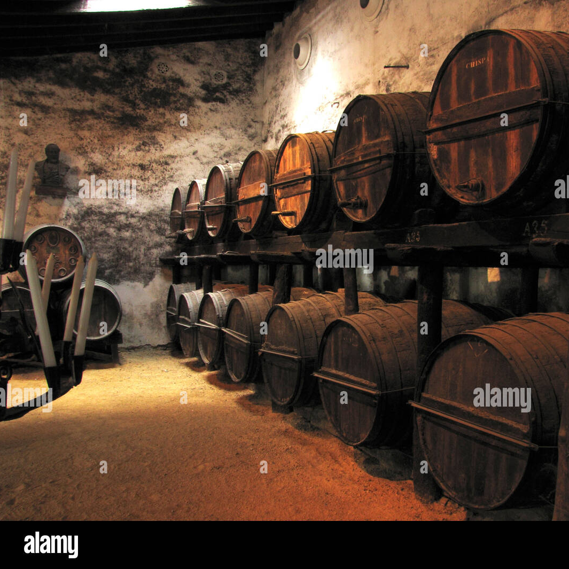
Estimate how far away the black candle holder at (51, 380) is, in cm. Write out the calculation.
Opposite edges: (49, 366), (55, 398)
Physical size ≈ 9.2 cm
Size in the image = √((55 - 49)² + (398 - 366)²) = 33 px
Focal length ≈ 510 px
Distance = focal length · physical size / size in the image = 510 · 9.2 / 33 = 142.2 cm
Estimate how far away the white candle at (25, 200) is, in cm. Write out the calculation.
Opposite edges: (31, 159), (18, 241)
Physical size ≈ 23.9 cm
Size in the image = √((31 - 18)² + (241 - 159)²) = 83 px
Distance = focal length · physical size / size in the image = 510 · 23.9 / 83 = 146.9 cm
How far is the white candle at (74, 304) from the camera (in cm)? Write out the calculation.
Opposite edges: (81, 256), (66, 341)
Physical size ≈ 24.6 cm
Size in the image = √((81 - 66)² + (341 - 256)²) = 86 px
Distance = focal length · physical size / size in the image = 510 · 24.6 / 86 = 145.9 cm
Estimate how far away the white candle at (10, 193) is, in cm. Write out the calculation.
Opposite edges: (15, 147), (7, 238)
Physical size ≈ 25.0 cm
Size in the image = √((15 - 7)² + (238 - 147)²) = 91 px
Distance = focal length · physical size / size in the image = 510 · 25.0 / 91 = 140.1 cm
